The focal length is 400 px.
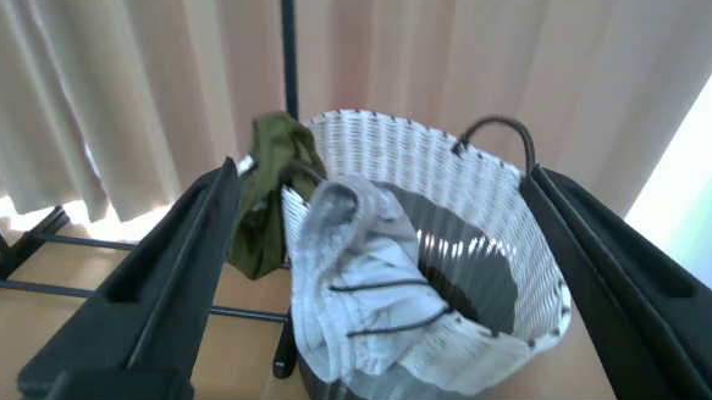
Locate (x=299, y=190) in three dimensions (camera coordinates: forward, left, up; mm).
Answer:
(485, 69, 11)

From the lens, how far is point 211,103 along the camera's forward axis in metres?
0.914

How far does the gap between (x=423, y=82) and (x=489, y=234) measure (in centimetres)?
42.6

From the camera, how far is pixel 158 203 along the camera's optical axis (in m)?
1.083

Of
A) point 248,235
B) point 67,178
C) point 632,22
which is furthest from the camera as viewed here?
point 67,178

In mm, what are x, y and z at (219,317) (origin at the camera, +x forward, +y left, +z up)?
(864, 298, -257)

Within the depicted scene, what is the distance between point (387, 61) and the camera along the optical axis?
34.40 inches

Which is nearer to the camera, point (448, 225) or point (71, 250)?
point (448, 225)

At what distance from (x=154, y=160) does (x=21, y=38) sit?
35.8 centimetres

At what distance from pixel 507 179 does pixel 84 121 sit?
93.7cm

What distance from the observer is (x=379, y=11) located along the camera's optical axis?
0.807m

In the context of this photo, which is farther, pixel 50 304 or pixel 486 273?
pixel 50 304

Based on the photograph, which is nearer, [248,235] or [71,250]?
[248,235]

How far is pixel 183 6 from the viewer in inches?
30.75

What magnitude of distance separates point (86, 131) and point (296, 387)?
768mm

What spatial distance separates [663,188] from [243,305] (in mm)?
973

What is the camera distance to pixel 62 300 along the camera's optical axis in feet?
2.916

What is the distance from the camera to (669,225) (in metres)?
0.879

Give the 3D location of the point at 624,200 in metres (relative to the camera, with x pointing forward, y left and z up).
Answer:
(0.933, -0.634, -0.002)

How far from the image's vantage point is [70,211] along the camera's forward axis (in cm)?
105.0

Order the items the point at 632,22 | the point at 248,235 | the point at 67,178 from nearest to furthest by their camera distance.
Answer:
the point at 248,235
the point at 632,22
the point at 67,178

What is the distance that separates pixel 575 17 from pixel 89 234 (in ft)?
4.094

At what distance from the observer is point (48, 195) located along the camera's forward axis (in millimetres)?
1034
